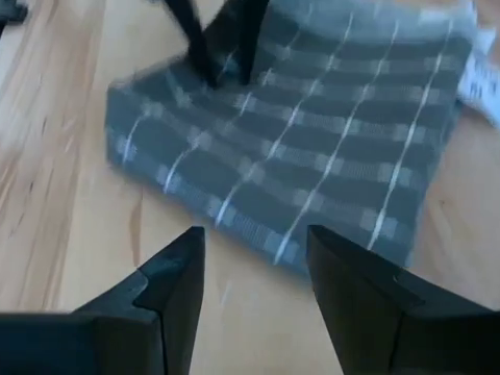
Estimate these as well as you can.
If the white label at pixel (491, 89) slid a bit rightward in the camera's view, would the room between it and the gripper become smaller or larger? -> larger
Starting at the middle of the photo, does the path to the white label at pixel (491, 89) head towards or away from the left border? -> away from
